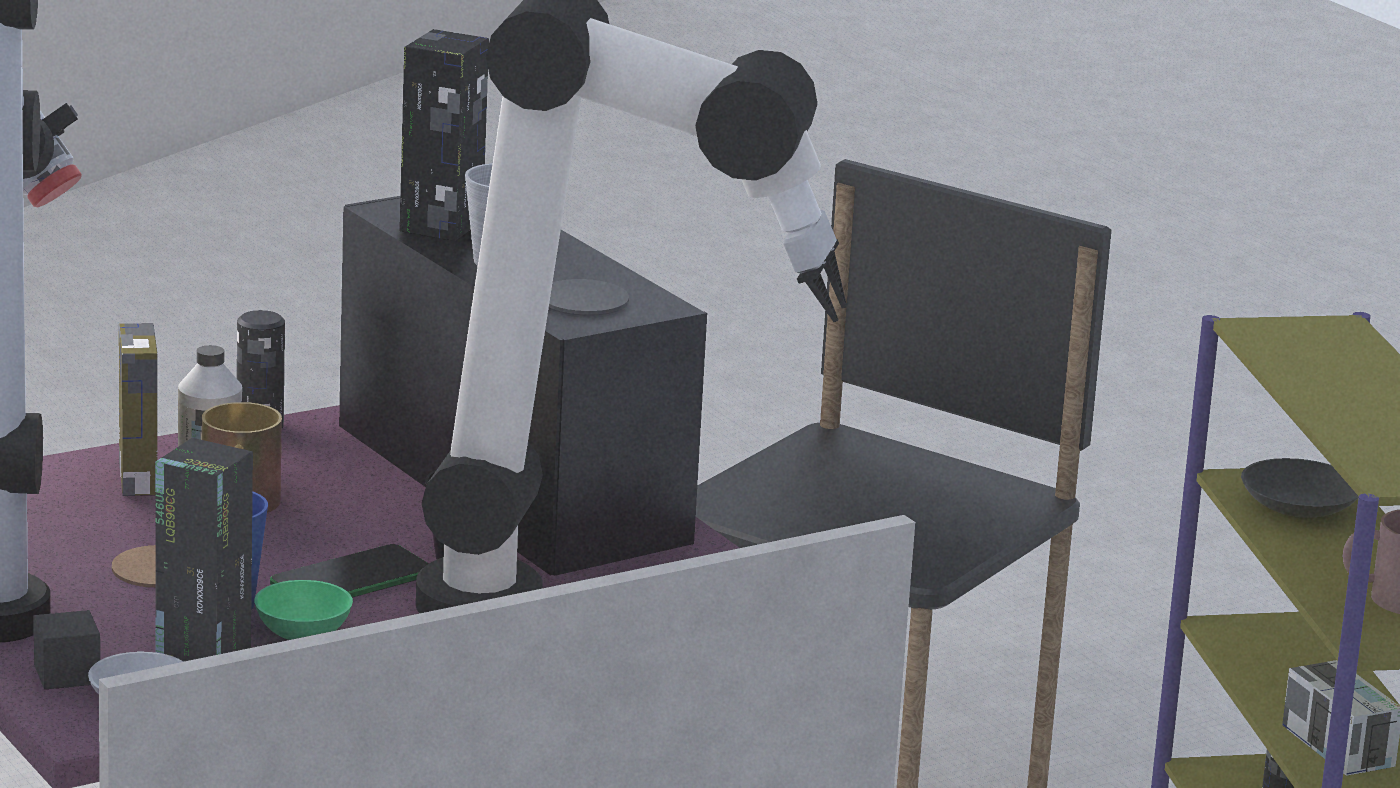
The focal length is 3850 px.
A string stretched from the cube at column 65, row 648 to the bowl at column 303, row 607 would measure 0.3 metres.
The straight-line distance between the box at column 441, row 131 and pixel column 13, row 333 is 0.6 metres.
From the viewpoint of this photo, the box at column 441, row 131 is 4.1 metres away.
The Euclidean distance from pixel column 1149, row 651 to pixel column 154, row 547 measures 2.3 metres.
